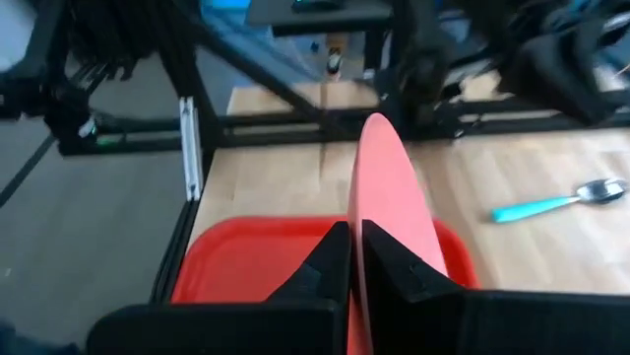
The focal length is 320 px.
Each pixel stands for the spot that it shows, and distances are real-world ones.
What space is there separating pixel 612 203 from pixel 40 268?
186.4cm

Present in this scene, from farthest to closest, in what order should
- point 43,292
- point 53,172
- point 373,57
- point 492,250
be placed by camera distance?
point 53,172, point 43,292, point 373,57, point 492,250

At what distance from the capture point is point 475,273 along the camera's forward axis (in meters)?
0.392

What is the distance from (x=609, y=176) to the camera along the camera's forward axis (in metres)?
0.471

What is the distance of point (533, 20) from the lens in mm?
266

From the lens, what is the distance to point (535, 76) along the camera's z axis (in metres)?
0.260

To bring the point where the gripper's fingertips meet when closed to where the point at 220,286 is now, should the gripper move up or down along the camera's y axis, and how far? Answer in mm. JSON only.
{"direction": "down", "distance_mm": 118}

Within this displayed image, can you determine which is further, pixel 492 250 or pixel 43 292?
pixel 43 292

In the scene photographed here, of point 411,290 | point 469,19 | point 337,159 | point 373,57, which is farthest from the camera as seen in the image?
point 373,57

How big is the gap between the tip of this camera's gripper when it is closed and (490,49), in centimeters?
27.5

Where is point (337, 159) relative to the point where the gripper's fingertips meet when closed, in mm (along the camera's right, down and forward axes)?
(16, -49, 422)

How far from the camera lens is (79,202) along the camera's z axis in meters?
1.561

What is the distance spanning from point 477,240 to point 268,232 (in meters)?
0.281

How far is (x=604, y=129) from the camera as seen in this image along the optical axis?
1.749 feet

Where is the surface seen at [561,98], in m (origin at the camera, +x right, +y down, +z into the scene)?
(0.189, -0.063, 0.248)

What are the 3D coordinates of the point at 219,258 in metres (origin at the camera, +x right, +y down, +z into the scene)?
(-0.136, 0.108, 0.426)

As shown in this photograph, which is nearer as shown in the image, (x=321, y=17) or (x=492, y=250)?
(x=492, y=250)

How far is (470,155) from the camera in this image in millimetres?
516

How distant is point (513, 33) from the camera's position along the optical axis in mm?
270

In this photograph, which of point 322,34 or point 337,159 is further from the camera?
point 322,34

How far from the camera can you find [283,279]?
0.401m

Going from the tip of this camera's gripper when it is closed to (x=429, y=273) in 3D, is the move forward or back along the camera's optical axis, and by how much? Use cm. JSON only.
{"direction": "back", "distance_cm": 4.2}

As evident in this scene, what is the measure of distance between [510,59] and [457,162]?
252 millimetres

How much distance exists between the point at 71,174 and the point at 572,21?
2.120 m

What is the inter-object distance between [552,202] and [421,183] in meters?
0.176

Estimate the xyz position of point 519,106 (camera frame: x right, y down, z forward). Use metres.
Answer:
(0.356, -0.129, 0.569)

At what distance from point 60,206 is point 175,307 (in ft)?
6.514
